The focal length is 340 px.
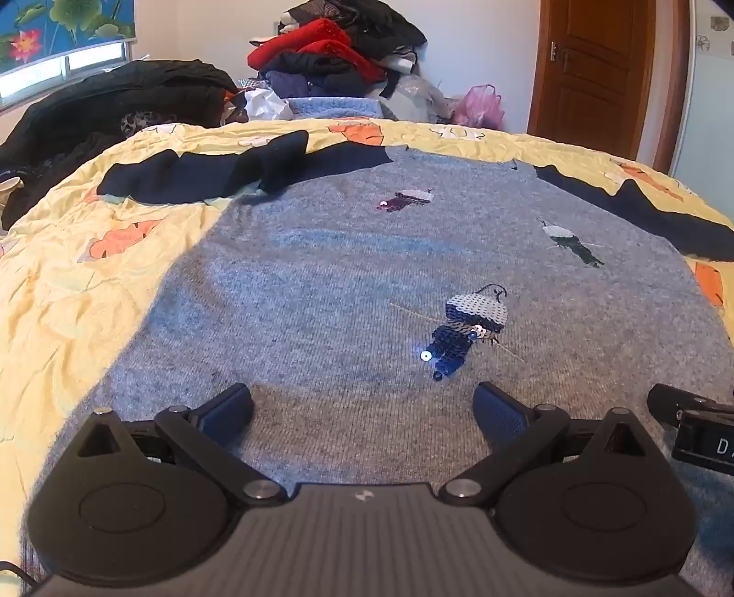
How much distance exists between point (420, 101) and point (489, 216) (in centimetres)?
168.5

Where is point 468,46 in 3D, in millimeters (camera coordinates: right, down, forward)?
(680, -1685, 1681)

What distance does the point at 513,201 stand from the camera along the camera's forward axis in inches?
11.94

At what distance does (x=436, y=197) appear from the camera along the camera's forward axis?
29.8 centimetres

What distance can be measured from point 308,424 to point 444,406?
0.055m

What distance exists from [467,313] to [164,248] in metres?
0.226

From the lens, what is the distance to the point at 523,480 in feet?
0.191

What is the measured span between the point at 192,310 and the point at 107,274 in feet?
0.377

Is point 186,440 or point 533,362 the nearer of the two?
point 186,440

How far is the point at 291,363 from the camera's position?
0.148 metres

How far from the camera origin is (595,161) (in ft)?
1.672

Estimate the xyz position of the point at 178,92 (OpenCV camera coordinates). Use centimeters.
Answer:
(-43.4, -50.1, 60.0)

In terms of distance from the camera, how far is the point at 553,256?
0.226 meters

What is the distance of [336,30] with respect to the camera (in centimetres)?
128.1

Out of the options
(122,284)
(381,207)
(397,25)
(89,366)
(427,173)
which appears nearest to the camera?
(89,366)

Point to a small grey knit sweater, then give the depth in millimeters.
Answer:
(330, 284), 183 millimeters

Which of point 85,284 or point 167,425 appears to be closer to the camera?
point 167,425

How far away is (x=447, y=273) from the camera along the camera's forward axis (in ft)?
0.647
